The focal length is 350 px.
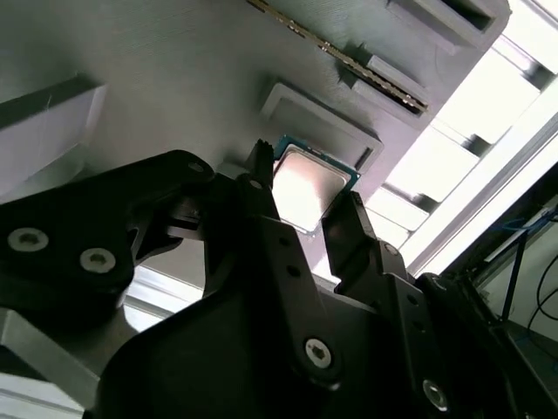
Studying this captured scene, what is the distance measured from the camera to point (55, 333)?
0.06 meters

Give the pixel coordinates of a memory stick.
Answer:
[349, 65]

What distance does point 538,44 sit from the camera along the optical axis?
0.15 metres

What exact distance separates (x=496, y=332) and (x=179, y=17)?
163mm

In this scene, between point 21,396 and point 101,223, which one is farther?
point 21,396

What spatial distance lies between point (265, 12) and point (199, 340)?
131 mm

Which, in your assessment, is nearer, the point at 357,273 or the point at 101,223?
the point at 101,223

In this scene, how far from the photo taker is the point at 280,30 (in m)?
0.15

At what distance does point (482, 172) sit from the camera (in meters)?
0.19

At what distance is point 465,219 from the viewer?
0.20 meters

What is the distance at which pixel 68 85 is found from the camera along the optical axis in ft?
0.47

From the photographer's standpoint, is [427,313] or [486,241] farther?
[486,241]

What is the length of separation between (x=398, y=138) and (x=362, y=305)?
104mm

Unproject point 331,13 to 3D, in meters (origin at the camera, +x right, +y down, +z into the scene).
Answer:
(0.022, -0.081, 0.143)

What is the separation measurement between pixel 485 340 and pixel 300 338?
61 mm

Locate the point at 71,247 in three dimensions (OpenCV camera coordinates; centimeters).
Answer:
(-4.0, 0.8, 6.7)

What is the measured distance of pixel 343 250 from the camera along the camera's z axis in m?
0.14

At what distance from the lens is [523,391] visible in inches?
3.26
